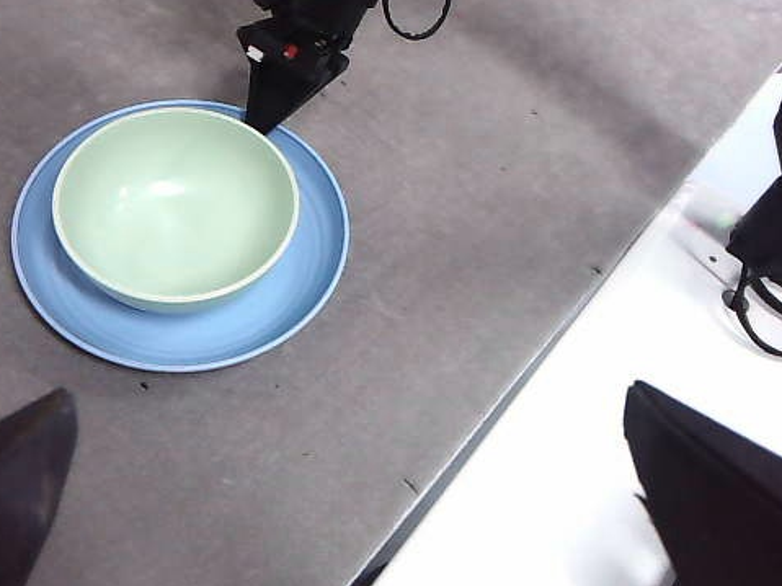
> 17 cm forward along the gripper axis — would that still leave it short of the green bowl located at (175, 201)?
yes
> If you want to line up with the blue plate located at (216, 337), is it a left or a right move? Answer in a sentence.
Relative to my fingers, the blue plate located at (216, 337) is on my left.
> The green bowl located at (175, 201), left of the hand or right of it? Answer in a sentence.
To bring the tool in line with the green bowl located at (175, 201), nudge it left.
> Would a 10 cm advance of the TCP along its approach vector fall short of the blue plate located at (216, 337)?
yes
